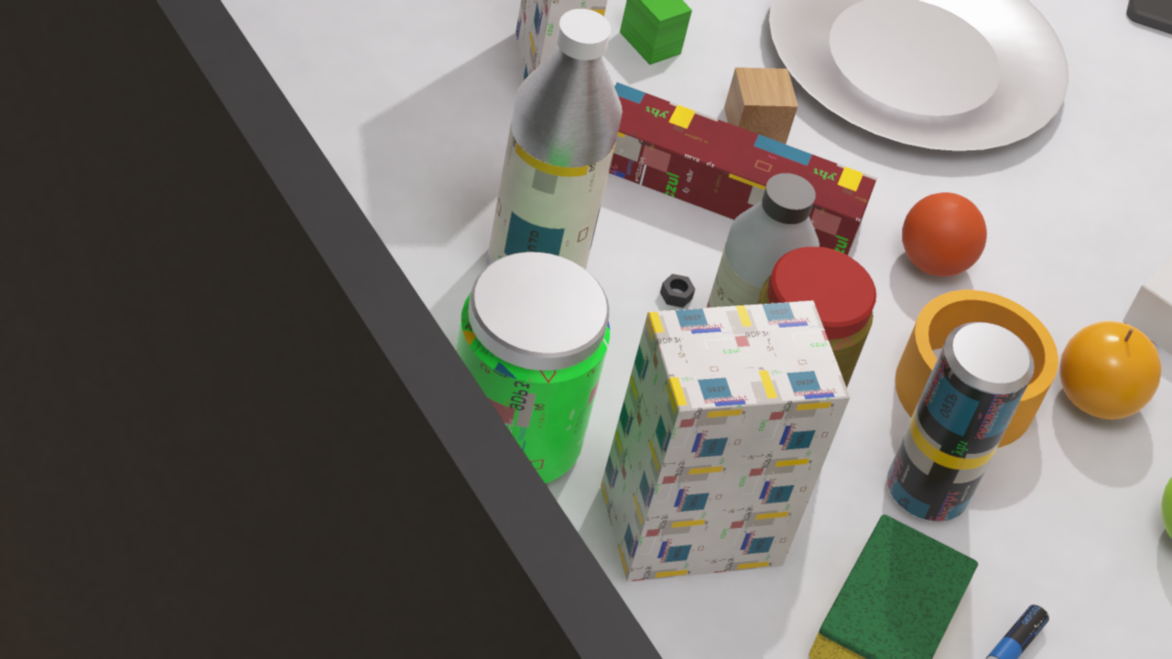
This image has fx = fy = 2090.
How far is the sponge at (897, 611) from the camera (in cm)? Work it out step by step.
True size ≈ 6.3 cm
Endpoints: (843, 584), (943, 634)
Size in pixels = sqrt((943 - 843)^2 + (634 - 584)^2) = 112 px
Distance = focal length * true size / size in pixels = 2090 * 6.3 / 112 = 117.6 cm
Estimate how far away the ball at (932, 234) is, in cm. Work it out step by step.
True size ≈ 5.5 cm
Endpoints: (902, 234), (986, 234)
Size in pixels = 986 - 902 = 84 px
Distance = focal length * true size / size in pixels = 2090 * 5.5 / 84 = 136.8 cm
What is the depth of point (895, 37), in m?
1.576
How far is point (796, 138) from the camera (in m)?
1.491
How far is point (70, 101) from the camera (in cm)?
83.2
